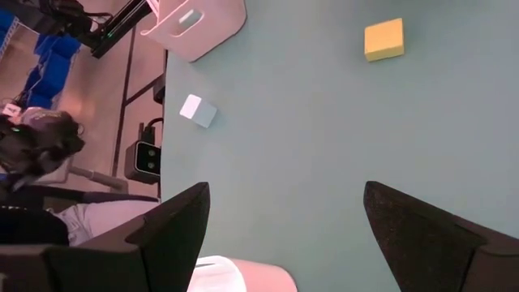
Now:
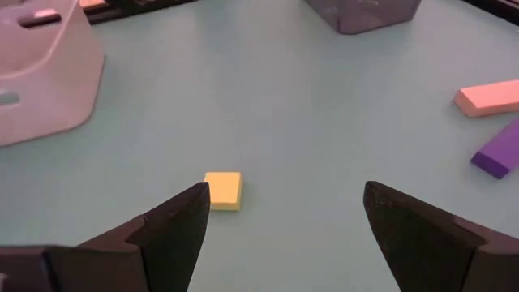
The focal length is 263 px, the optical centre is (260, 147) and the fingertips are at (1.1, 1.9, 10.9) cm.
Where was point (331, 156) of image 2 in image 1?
out of view
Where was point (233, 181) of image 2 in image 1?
[397, 27]
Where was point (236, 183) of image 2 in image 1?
[399, 28]
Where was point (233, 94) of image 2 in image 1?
out of view
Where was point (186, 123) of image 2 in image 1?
out of view
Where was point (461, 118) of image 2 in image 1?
out of view
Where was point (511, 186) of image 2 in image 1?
out of view
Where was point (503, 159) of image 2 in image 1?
out of view
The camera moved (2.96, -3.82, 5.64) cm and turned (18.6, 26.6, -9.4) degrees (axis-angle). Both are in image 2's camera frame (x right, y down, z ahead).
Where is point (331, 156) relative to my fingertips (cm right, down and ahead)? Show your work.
Match in image 1: out of view, so can't triangulate
Estimated depth: about 23.9 cm
Right of the camera = (x - centre x) * depth / focal length = (331 - 260) * 23.9 / 263 = 6.5 cm
Down from the camera = (y - centre y) * depth / focal length = (156 - 147) * 23.9 / 263 = 0.8 cm
Offset = (right, down, depth) - fingertips = (6.5, 0.8, 23.9) - (1.1, 1.9, 10.9) = (5.4, -1.1, 13.0) cm
Is that point where the fingertips would close? no
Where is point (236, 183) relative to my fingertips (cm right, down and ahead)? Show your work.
Match in image 1: (399, 28)
Lens distortion: small
Corrected for the turn = (399, 28) rotated by (-18.6, -26.6, 9.4) degrees = (269, 140)
Parallax in y = 140 - 183 = -43 px
Pixels from centre = 140 - 147 = -7 px
Depth = (focal length * move down - pixels from centre * move ahead) / parallax = (263 * (-3.82) - (-7) * 5.64) / (-43) = (-1004.66 - (-39.48)) / (-43) = -965.18 / (-43) = 22.4 cm
Right of the camera = (x - centre x) * depth / focal length = (236 - 260) * 22.4 / 263 = -2.0 cm
Down from the camera = (y - centre y) * depth / focal length = (183 - 147) * 22.4 / 263 = 3.1 cm
Offset = (right, down, depth) - fingertips = (-2.0, 3.1, 22.4) - (1.1, 1.9, 10.9) = (-3.1, 1.2, 11.5) cm
Is that point where the fingertips would close? no
